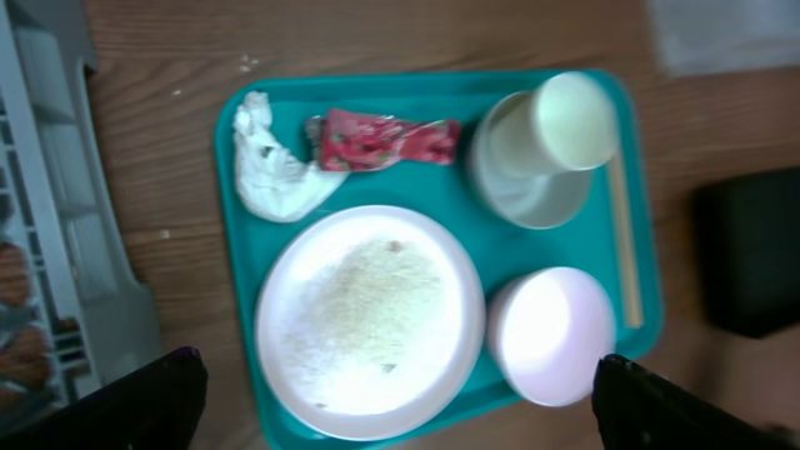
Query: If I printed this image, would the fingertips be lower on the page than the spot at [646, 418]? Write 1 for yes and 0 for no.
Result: 0
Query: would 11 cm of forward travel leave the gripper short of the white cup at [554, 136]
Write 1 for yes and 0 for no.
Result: 1
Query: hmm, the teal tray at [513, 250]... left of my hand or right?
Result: right
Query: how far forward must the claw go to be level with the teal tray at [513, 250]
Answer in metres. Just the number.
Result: 0.273
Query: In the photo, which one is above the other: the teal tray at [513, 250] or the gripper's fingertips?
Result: the teal tray at [513, 250]
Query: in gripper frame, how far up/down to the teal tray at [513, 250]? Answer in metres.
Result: down: 0.122
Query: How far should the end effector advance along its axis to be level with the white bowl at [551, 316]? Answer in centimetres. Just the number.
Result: 24.2
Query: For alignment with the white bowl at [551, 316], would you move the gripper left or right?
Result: right
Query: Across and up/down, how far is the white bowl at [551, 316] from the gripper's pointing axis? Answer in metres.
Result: right: 0.145, then down: 0.178
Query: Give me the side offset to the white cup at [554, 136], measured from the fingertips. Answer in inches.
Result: right: 4.6
